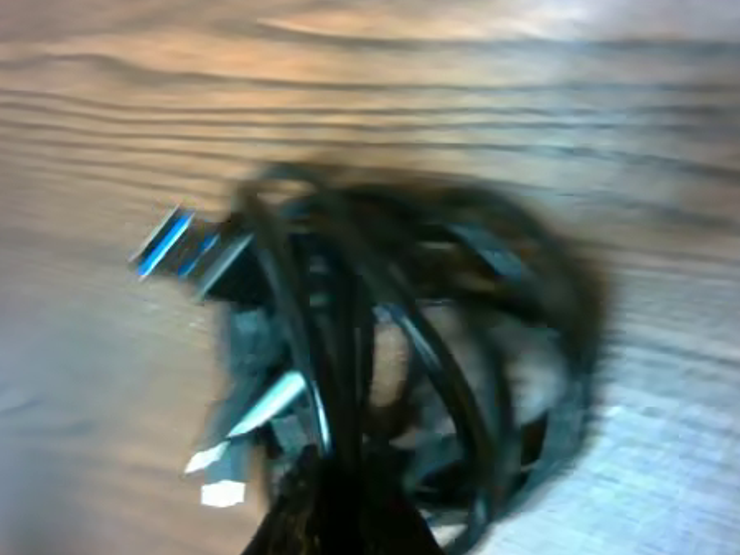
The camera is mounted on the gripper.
### Estimate the camera's range to the surface at x=346, y=12. Use meters. Tell me briefly.
That's 0.130 meters.

### Are the camera and the surface at x=145, y=73 separated by more than 0.07 meters?
yes

### Find the distance between the surface at x=465, y=137 and the surface at x=145, y=73. Use meters. Tell me briefly.
Best guess: 0.107 meters.

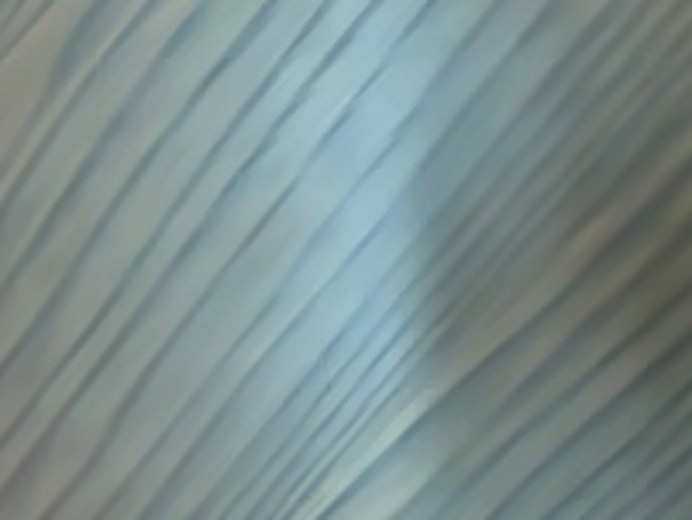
### Estimate the camera's range to the surface at x=115, y=497. Use meters. Tell me briefly.
That's 0.271 meters.

### Are the camera and the surface at x=662, y=414 separated by more than 0.61 meters?
no

### Find the distance between the surface at x=566, y=18 and the surface at x=308, y=232. Use meters. Tell me briefly.
Best guess: 0.075 meters.

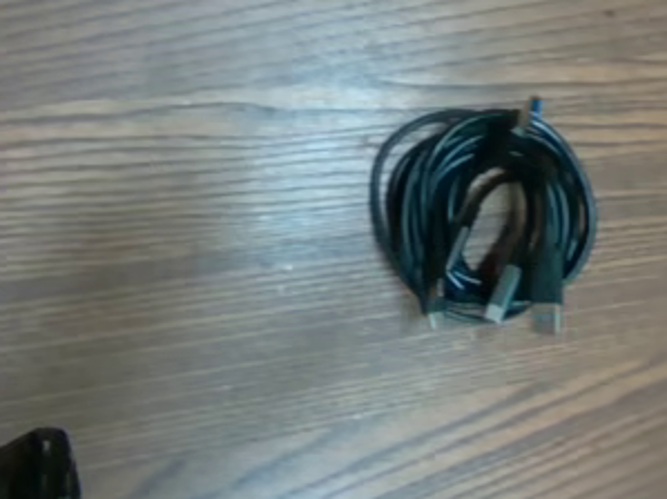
### Estimate the camera's range to the surface at x=108, y=319. Use meters. Tell me briefly.
That's 0.337 meters.

### Are the camera and the surface at x=277, y=194 separated by more than 0.18 meters?
yes

### Find the distance between the surface at x=137, y=212 and the surface at x=277, y=194. Use meters. Tell me briefly.
Best guess: 0.062 meters.

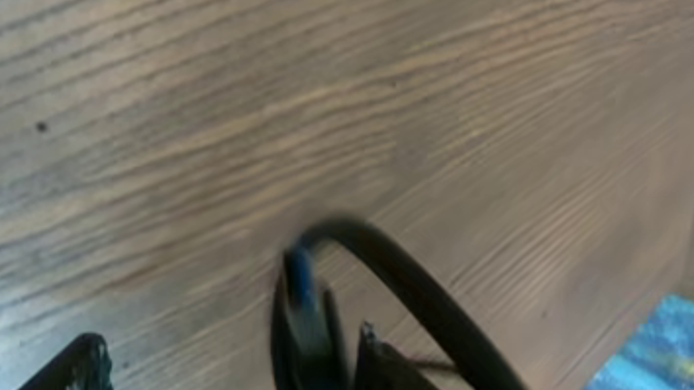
### Estimate the camera's range to the surface at x=177, y=75. Use meters. Tell me briefly.
That's 0.229 meters.

### Are the camera and the surface at x=132, y=118 separated by more than 0.5 meters?
no

### Find the distance between the surface at x=132, y=320 and the surface at x=85, y=287. Use meters. Tell me briefly.
Best guess: 0.029 meters.

